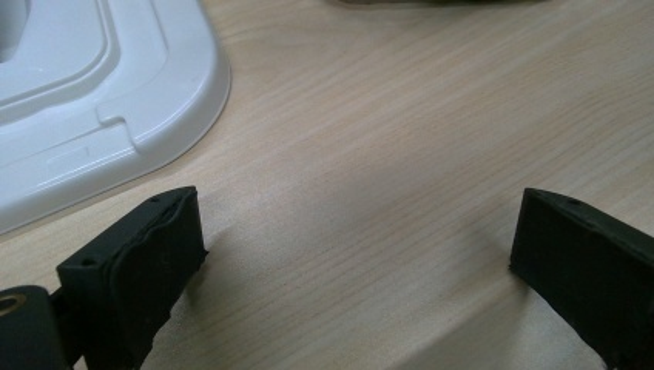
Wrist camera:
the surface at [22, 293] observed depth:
5 cm
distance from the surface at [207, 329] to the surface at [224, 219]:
3 cm
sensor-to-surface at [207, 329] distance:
9 cm
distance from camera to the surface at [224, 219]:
10 cm
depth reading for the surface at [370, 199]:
11 cm
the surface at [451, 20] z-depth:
14 cm
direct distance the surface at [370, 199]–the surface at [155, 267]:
6 cm
